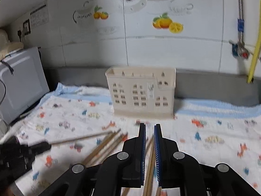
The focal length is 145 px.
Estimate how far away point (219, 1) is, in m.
0.345
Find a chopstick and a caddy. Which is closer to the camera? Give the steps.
Chopstick: at (149, 171), depth ~ 27.6 cm
Caddy: at (141, 94), depth ~ 40.1 cm
Comparison: 27.6 < 40.1
Closer: chopstick
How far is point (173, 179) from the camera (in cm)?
6.5
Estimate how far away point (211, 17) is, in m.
0.379
